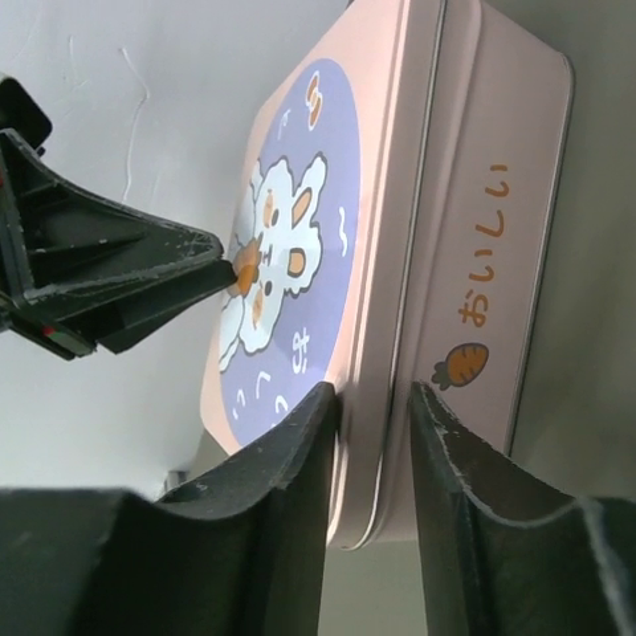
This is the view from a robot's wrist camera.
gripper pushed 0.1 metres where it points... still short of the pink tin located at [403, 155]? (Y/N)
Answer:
N
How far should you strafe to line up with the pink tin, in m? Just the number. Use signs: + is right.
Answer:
0.008
